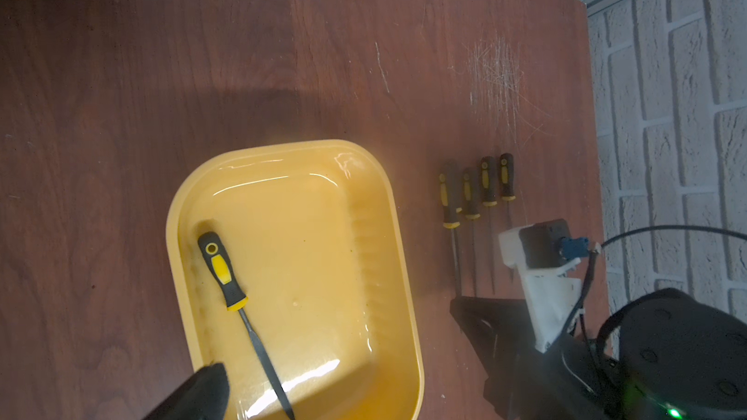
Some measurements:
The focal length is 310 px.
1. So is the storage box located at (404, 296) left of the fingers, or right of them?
right
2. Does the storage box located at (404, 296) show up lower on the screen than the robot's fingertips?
no
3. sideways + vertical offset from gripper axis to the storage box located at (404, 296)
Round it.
3 centimetres right, 11 centimetres down
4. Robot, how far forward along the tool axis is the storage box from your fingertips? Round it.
14 centimetres
